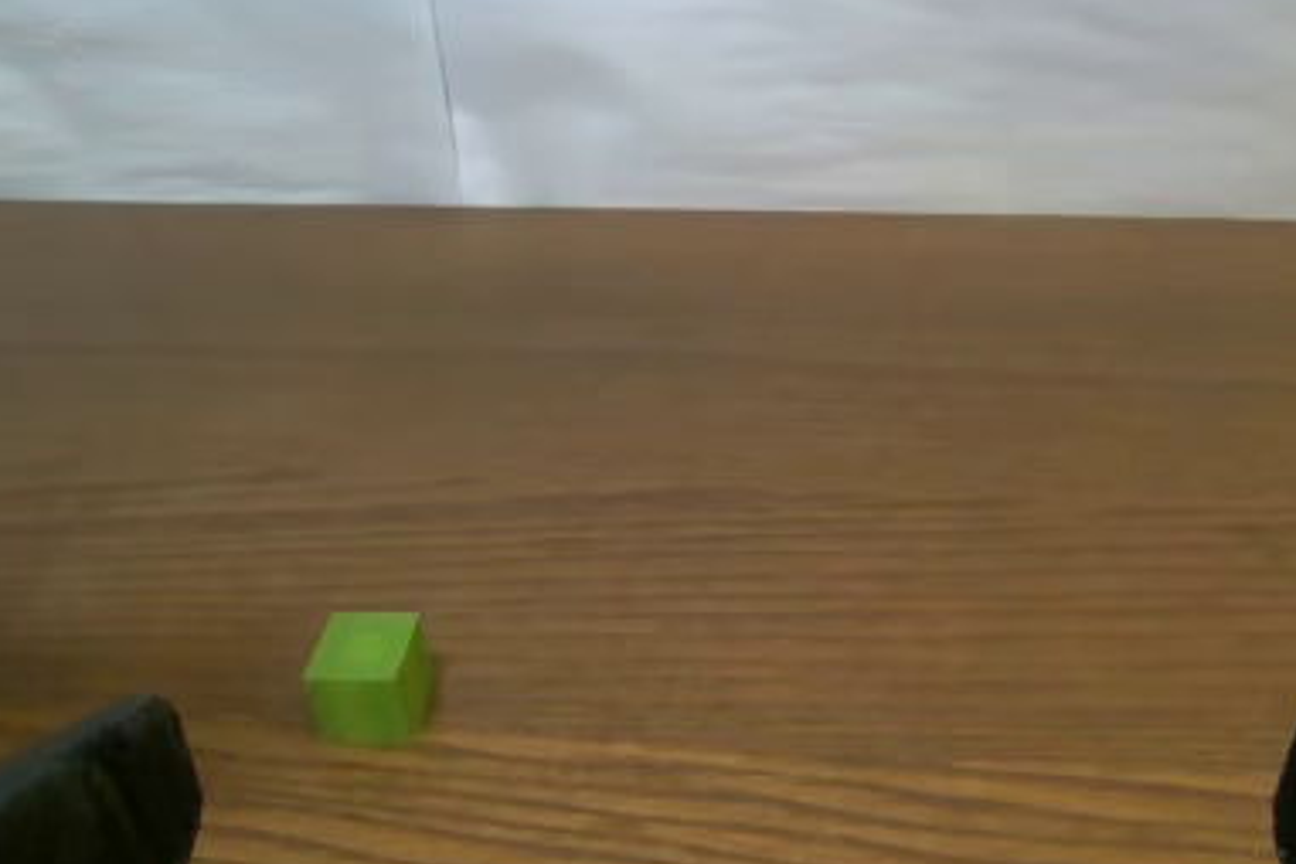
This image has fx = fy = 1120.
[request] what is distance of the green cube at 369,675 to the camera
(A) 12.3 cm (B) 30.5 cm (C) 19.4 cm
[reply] (B) 30.5 cm
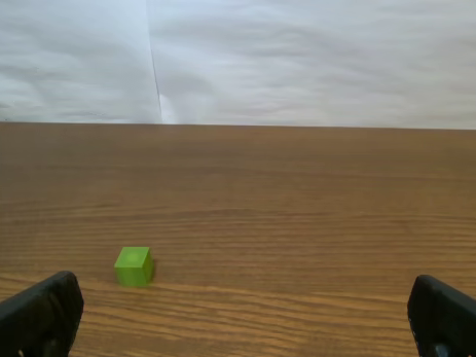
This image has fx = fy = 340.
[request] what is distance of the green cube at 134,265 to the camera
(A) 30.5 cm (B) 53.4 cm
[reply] (A) 30.5 cm
